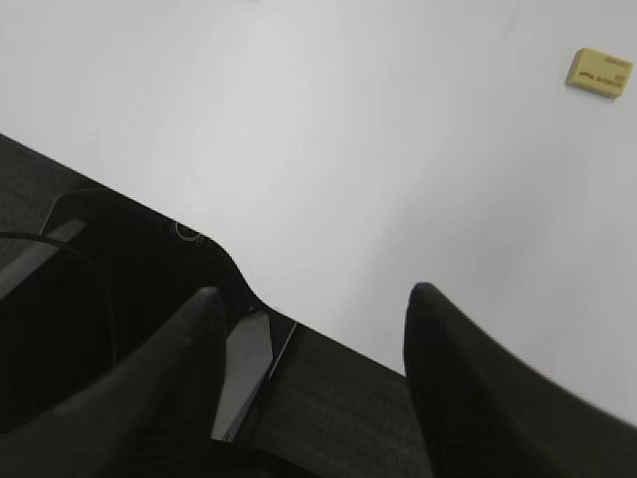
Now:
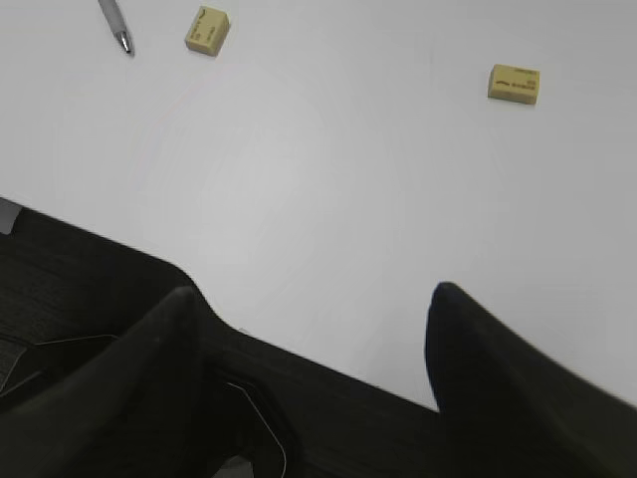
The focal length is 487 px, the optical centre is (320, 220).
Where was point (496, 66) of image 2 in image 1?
[584, 49]
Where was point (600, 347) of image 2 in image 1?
[603, 357]
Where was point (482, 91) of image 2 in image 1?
[560, 74]
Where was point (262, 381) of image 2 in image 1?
hidden
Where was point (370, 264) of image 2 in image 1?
[404, 259]
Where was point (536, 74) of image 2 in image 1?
[628, 66]
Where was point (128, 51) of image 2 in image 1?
out of view
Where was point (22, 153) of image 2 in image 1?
[51, 101]
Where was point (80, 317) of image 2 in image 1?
hidden
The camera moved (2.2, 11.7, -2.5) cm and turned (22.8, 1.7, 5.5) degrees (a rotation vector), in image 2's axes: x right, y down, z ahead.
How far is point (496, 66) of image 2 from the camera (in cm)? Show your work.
Same point in image 1: (584, 49)
Lens distortion: small
Without the rotation = (584, 49) rotated by (-22.8, -1.7, -5.5) degrees = (542, 228)
Shift in y = 228 − 66 = 162 px
Pixels from centre = 228 − 220 = 8 px
Depth = (focal length × move down − pixels from centre × move ahead) ÷ shift = (487 × 11.7 − 8 × (-2.5)) ÷ 162 = (5697.9 − (-20)) ÷ 162 = 5717.9 ÷ 162 = 35.3 cm
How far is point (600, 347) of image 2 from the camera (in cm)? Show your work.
Same point in image 1: (603, 357)
Lens distortion: small
Without the rotation = (603, 357) rotated by (-22.8, -1.7, -5.5) degrees = (665, 565)
Shift in y = 565 − 347 = 218 px
Pixels from centre = 565 − 220 = 345 px
Depth = (focal length × move down − pixels from centre × move ahead) ÷ shift = (487 × 11.7 − 345 × (-2.5)) ÷ 218 = (5697.9 − (-862.5)) ÷ 218 = 6560.4 ÷ 218 = 30.1 cm
